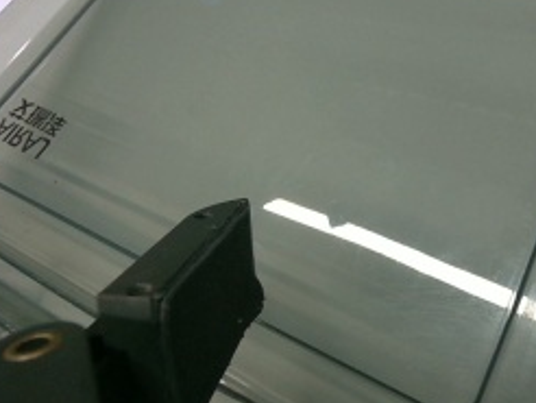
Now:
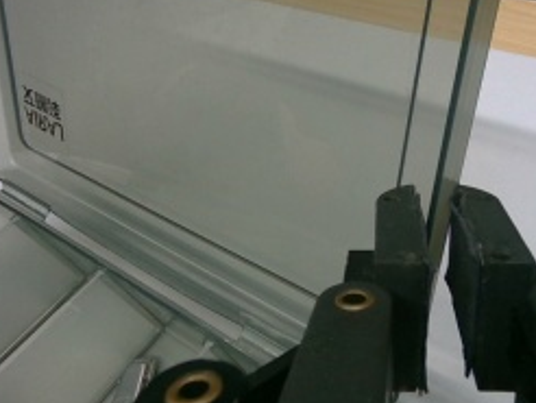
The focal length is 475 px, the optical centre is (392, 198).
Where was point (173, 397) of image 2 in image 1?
on the gripper
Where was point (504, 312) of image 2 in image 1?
on the gripper
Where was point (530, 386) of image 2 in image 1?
on the gripper
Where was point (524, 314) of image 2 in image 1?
on the gripper
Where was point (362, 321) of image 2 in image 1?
on the gripper
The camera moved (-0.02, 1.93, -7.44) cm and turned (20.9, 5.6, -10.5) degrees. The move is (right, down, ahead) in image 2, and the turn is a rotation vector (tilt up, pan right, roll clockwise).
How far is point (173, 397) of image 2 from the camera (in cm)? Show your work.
Same point in image 1: it moves with the camera, so can't triangulate
Estimated depth: about 5.7 cm
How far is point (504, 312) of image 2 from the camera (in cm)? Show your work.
Same point in image 1: it moves with the camera, so can't triangulate
Estimated depth: about 7.8 cm
